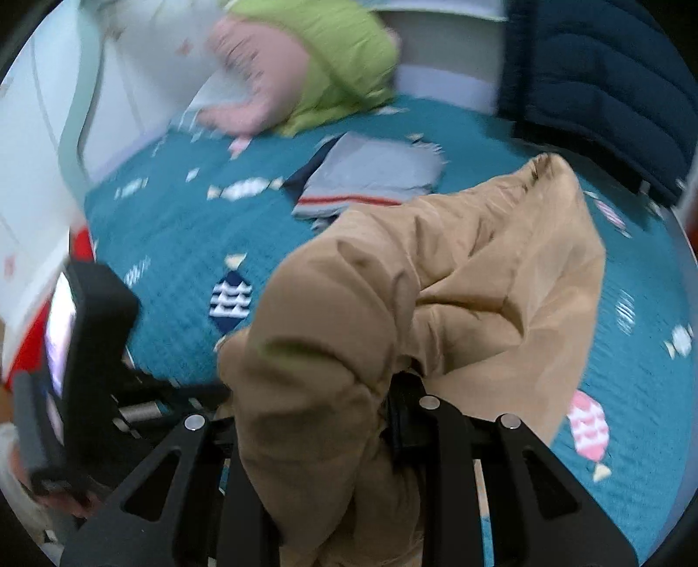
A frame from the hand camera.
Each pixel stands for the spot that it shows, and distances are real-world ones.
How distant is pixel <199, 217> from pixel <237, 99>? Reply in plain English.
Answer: The straight-line distance between pixel <237, 99> and pixel <199, 217> is 0.472 m.
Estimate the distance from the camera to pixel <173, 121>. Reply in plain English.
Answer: Pixel <173, 121> is at a depth of 0.889 m.
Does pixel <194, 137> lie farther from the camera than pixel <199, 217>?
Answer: Yes
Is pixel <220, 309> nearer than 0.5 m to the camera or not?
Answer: Yes
